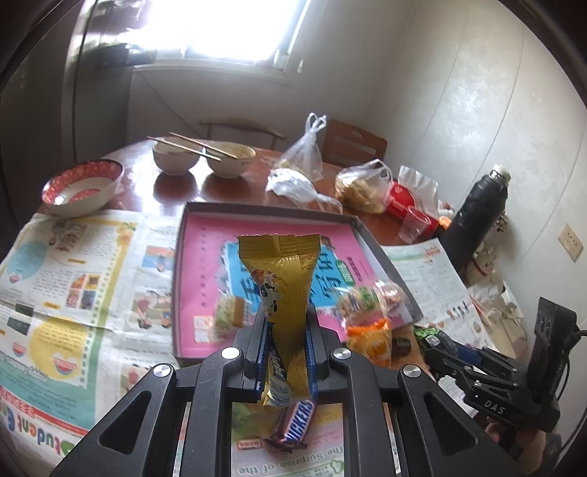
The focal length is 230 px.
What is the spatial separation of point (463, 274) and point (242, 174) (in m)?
0.640

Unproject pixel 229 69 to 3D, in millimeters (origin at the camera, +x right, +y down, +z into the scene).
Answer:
(-324, -983, 898)

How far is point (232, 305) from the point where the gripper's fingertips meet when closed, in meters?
0.093

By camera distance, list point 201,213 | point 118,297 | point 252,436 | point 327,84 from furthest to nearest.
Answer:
point 327,84
point 201,213
point 118,297
point 252,436

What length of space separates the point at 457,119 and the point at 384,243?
0.907m

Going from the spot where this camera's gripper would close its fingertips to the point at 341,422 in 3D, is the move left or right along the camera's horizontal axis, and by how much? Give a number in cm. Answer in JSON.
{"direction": "right", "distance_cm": 5.2}

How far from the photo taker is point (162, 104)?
909mm

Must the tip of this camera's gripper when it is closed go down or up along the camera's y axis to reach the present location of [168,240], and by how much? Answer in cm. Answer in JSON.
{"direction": "up", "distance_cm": 4.9}

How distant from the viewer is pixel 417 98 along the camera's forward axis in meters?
0.921

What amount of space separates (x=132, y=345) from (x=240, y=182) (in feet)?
1.300

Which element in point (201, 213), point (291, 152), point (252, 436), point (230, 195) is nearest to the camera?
point (252, 436)

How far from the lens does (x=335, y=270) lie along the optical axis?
1.079 ft

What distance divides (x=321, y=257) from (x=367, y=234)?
109mm

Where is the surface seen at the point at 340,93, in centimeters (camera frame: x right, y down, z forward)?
(31.8, -98.0, 113.7)

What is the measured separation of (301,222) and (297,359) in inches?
11.76

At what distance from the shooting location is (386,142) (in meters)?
1.203

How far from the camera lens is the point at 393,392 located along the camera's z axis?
2.40 inches

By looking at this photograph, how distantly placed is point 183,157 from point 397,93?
53.78 inches

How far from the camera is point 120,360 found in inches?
6.02

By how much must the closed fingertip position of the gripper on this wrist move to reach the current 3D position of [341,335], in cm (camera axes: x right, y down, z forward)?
(6.2, 6.3, 11.8)

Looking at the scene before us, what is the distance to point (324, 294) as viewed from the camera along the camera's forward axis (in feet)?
0.945

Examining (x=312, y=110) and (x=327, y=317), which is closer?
(x=327, y=317)

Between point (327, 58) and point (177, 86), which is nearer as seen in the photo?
point (177, 86)

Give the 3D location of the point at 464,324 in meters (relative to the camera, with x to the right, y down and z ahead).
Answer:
(0.355, 0.148, 0.340)

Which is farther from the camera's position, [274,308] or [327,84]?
[327,84]

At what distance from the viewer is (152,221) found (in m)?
0.302

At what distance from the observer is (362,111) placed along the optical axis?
4.100ft
